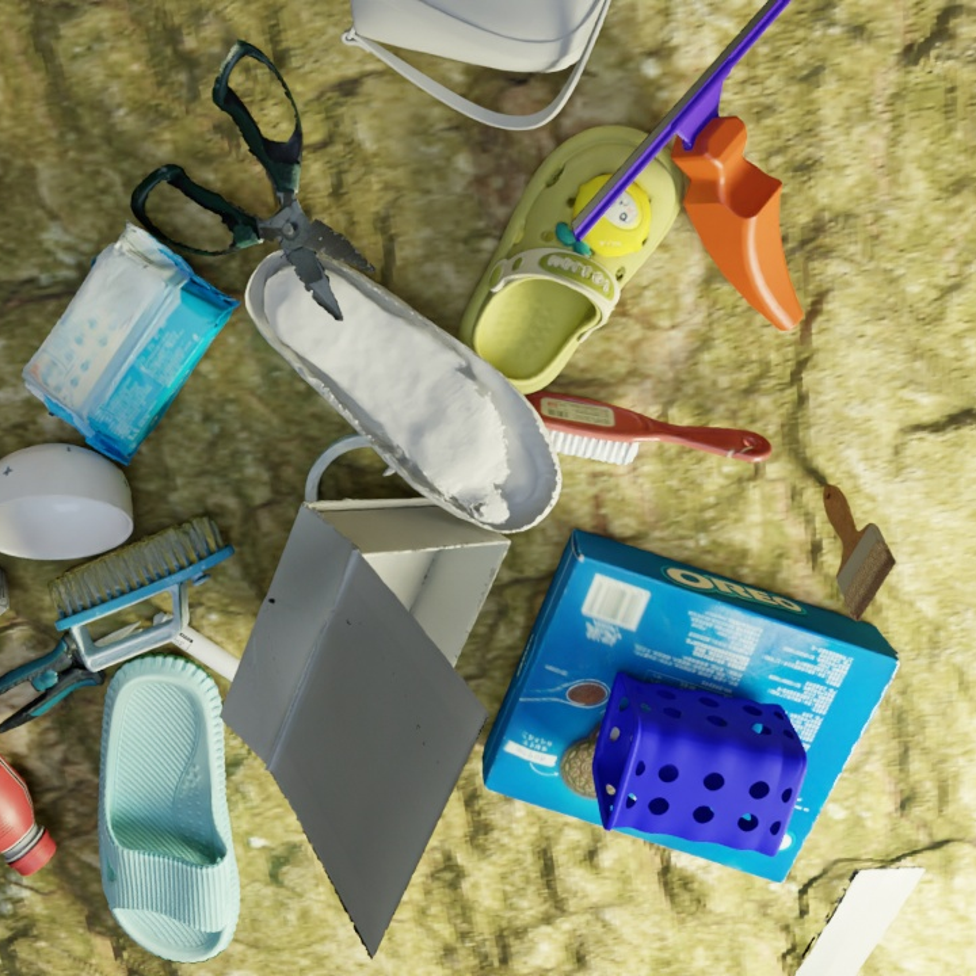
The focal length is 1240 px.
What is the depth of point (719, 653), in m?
0.86
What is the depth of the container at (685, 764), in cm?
82.4
